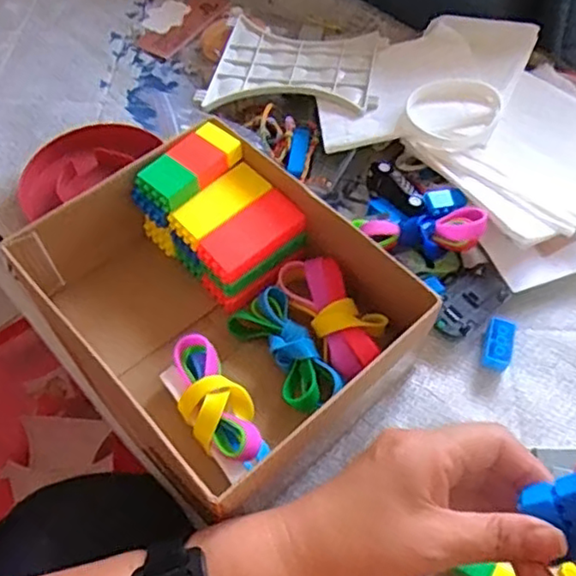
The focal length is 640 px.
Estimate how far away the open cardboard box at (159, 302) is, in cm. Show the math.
Opposite edges: (91, 188), (340, 436)
Real size ≈ 22.3 cm
Size in pixels = √((340 - 91)² + (436 - 188)²) = 351 px
Distance from the camera = focal length · real size / size in pixels = 640 · 22.3 / 351 = 40.7 cm
